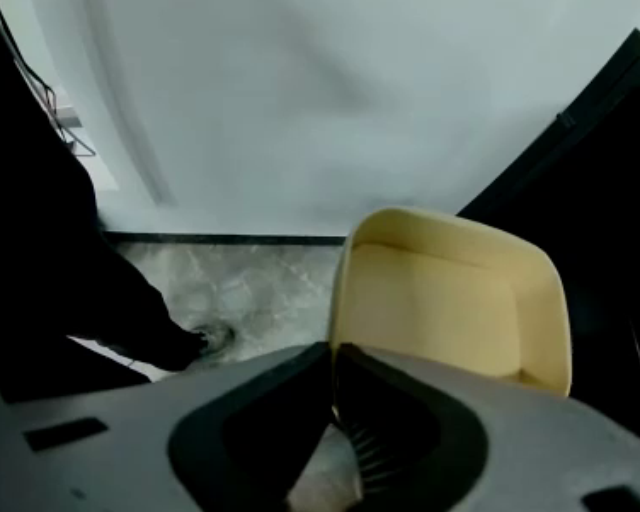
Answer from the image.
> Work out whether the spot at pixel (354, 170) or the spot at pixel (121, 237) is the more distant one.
The spot at pixel (121, 237).
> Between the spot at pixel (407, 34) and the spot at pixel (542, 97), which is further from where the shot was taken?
The spot at pixel (542, 97).
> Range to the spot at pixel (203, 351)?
Approx. 85.6 centimetres.
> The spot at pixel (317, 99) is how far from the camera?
Approx. 47.9 centimetres.
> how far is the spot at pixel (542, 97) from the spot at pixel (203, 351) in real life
Approx. 123.9 centimetres.
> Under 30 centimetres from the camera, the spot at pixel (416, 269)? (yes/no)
Yes.
